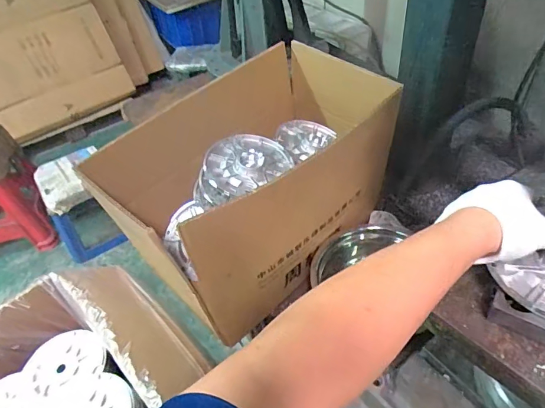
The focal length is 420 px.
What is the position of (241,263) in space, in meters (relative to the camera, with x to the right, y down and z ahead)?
(-0.047, 0.092, 0.645)

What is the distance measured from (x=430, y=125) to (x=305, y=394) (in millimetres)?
673

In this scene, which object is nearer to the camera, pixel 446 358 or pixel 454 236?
pixel 454 236

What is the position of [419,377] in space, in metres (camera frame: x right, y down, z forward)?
(0.210, 0.248, 0.590)

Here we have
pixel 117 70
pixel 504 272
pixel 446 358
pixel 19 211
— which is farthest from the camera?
pixel 117 70

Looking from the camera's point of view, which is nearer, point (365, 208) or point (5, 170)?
point (365, 208)

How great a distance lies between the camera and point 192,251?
1.868 ft

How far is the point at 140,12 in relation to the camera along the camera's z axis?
2269 mm

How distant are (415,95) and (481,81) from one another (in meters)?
0.526

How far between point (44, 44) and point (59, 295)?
165.4 cm

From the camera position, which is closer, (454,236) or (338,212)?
(454,236)

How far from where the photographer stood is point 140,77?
240.4 centimetres

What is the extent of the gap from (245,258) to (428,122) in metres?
0.459

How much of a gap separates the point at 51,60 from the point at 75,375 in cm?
177.1

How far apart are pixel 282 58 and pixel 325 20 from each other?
92.3 centimetres

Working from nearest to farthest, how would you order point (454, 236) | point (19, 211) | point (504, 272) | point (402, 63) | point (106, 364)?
point (454, 236), point (504, 272), point (106, 364), point (402, 63), point (19, 211)

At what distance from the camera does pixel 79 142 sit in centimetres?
235.0

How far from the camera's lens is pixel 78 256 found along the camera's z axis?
1751 millimetres

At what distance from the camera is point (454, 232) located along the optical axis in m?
0.348

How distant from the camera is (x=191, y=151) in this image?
2.668 feet

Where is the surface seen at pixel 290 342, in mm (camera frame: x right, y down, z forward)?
(12, 95, 286)

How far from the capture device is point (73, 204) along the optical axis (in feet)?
5.298

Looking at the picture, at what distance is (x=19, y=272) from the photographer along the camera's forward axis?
5.781ft
